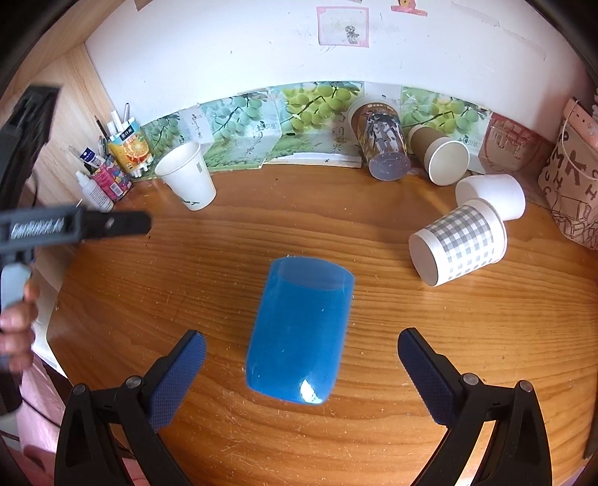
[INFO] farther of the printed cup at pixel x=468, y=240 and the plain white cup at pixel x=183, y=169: The plain white cup.
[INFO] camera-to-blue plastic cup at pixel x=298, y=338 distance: 5.7 inches.
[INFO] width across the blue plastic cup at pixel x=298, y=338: 2.5 inches.
